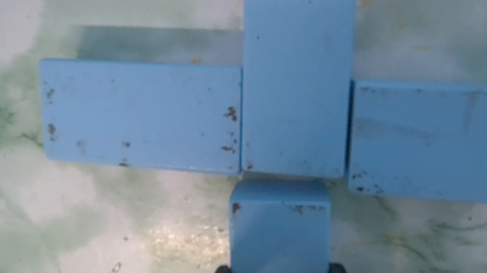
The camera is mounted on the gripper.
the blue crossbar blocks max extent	0.059 m
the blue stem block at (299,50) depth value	0.083 m
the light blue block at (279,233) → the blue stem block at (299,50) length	0.047 m
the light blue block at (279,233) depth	0.086 m
